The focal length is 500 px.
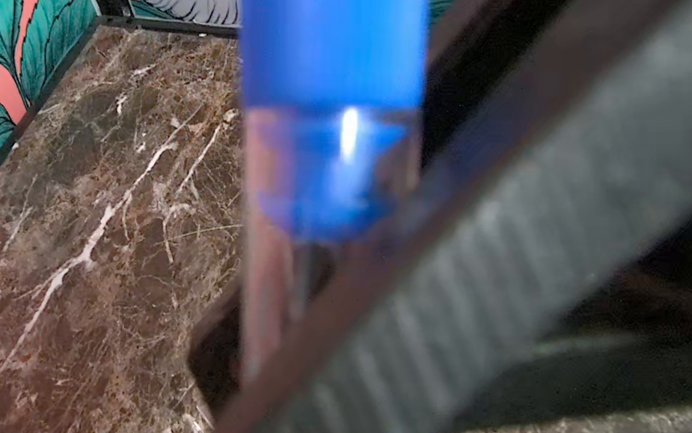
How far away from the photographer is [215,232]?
16.37 inches

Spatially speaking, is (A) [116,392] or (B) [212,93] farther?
(B) [212,93]

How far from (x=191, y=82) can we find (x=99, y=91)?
0.105m

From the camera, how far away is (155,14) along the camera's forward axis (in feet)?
2.167

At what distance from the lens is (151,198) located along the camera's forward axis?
0.436 meters

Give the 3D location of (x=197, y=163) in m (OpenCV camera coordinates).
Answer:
(-0.143, -0.047, 0.457)

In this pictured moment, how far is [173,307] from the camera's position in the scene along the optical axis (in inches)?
14.87

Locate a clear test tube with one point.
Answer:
[271,282]

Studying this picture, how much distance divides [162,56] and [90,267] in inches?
10.13

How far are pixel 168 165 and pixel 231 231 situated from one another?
0.100 m

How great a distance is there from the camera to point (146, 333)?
1.200ft

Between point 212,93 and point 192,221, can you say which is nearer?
point 192,221

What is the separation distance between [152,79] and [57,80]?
0.118m

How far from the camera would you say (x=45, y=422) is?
32.7 cm

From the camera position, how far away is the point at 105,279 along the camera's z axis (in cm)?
38.9

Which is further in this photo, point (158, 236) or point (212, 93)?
point (212, 93)

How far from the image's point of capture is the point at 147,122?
1.599 feet

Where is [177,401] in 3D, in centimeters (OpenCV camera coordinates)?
(-12.1, 12.3, 34.0)
